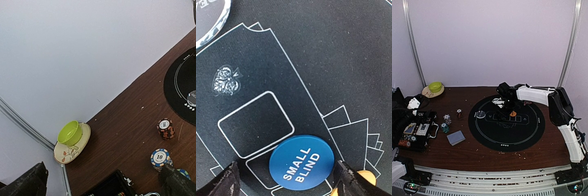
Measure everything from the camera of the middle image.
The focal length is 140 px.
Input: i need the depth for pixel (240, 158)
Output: Estimated at 9.0 cm.
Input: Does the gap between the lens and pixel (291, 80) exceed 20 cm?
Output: nope
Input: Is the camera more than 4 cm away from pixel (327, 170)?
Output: yep
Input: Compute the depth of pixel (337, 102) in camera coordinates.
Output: It's 9.3 cm away.
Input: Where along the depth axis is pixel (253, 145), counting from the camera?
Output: Around 9.0 cm.
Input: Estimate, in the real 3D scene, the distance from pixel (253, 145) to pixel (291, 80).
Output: I get 5.2 cm.
